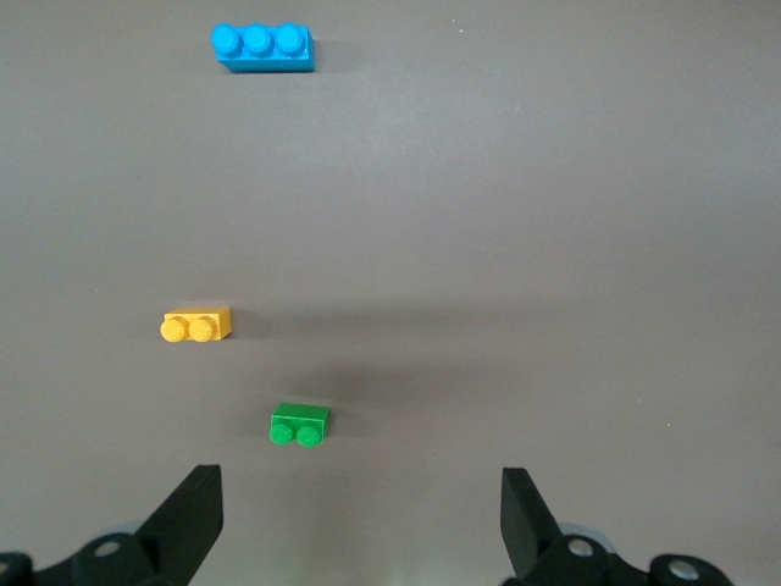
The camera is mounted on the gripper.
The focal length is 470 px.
(1) If this photo were printed as a transparency, would the yellow block seen at (194, 327) appear on the left or right when viewed face-down?
Solution: right
(2) If the image gets a direction arrow showing which way the green brick seen at (299, 425) must move to reach the gripper, does it point right or left?
Solution: right
(3) Turning the photo 90 degrees so its right edge becomes the bottom, would the green brick seen at (299, 425) be above or below the gripper?
Solution: above
(4) If the next step is backing off from the yellow block seen at (194, 327), which way, left or right in the camera image, should the gripper head?
Solution: right
